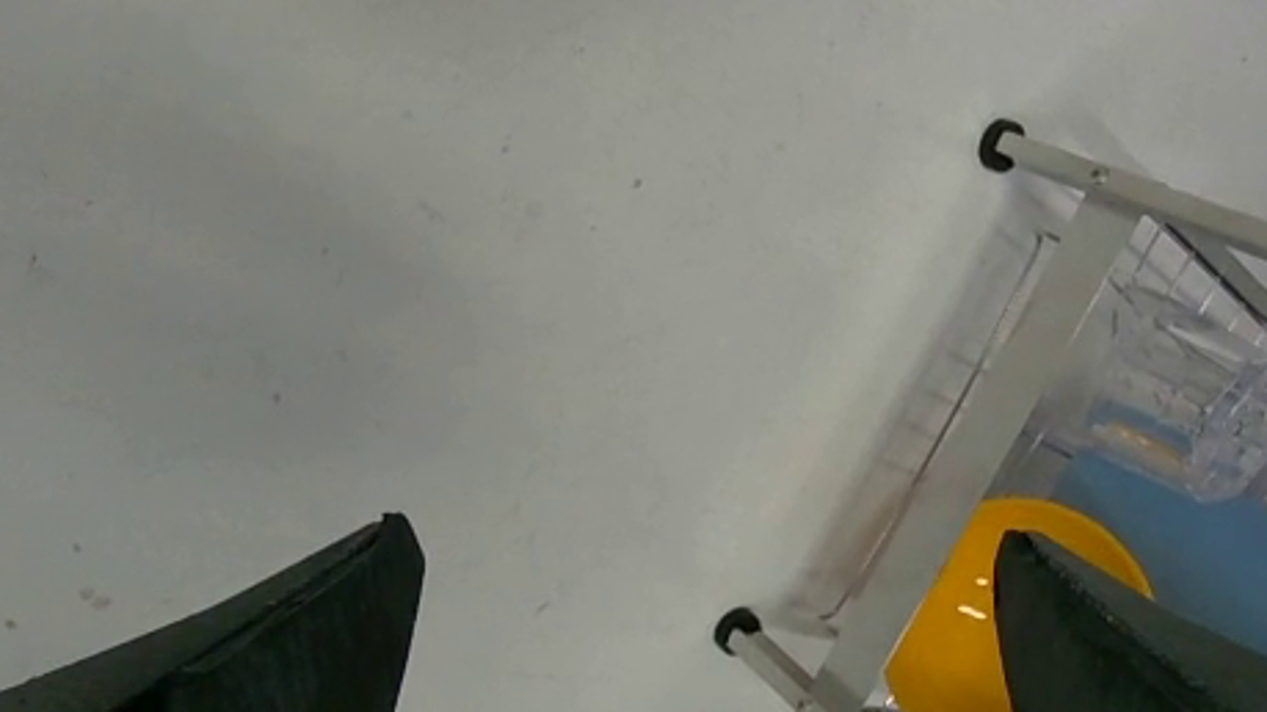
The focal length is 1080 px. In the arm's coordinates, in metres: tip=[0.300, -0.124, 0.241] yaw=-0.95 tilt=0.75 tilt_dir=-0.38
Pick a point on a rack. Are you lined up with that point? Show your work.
Rack: pixel (967, 440)
Spot straight below the gripper: (244, 169)
Offset right in the image ≈ 0.258 m
Offset up in the image ≈ -0.151 m
Image right, in the arm's axes = (cos(yaw), sin(yaw)) = (cos(-0.95), sin(-0.95)) = (0.582, -0.813)
Image up, in the arm's axes = (-sin(yaw), cos(yaw)) = (0.813, 0.582)
Move = offset right × image right + offset up × image up = 0.258 × (0.582, -0.813) + (-0.151) × (0.813, 0.582) = (0.027, -0.298) m
Goal = tip + move = (0.300, -0.124) + (0.027, -0.298) = (0.327, -0.422) m
Distance to move = √(0.027² + (-0.298)²) = 0.299 m
Lined up (within 0.02 m)? 0.299 ≥ 0.02, so no
